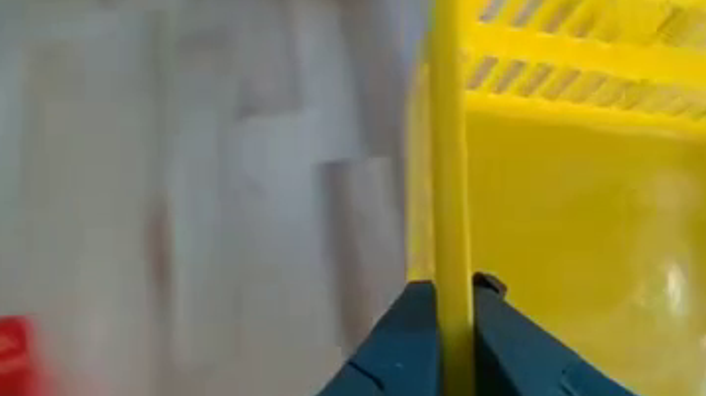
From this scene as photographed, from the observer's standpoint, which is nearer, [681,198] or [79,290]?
[681,198]

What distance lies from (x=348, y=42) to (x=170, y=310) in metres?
0.219

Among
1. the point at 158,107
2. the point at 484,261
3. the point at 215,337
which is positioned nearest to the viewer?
the point at 484,261

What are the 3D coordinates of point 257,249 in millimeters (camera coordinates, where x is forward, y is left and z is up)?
(377, 55, -30)

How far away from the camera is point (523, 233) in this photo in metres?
0.176

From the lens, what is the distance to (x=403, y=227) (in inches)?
15.30

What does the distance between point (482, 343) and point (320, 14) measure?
41.4 cm

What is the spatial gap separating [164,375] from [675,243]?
26.2 centimetres

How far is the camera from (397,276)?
373mm

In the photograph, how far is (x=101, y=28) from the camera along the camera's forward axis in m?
0.445

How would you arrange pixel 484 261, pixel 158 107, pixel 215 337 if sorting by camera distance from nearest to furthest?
pixel 484 261 < pixel 215 337 < pixel 158 107

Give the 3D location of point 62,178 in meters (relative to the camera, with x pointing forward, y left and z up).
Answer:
(0.391, 0.174, 0.012)

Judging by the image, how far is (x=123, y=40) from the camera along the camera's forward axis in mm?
441

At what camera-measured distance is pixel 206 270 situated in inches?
14.51

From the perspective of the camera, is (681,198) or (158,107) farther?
(158,107)

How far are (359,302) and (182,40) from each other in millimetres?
221

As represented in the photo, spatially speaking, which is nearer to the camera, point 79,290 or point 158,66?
point 79,290

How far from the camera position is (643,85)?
175mm

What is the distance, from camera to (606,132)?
0.189 m

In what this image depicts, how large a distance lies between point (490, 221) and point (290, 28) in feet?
1.046

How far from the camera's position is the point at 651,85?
0.575 ft

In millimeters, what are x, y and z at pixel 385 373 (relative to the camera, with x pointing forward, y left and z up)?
(72, -4, -20)

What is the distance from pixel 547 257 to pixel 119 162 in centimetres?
29.9
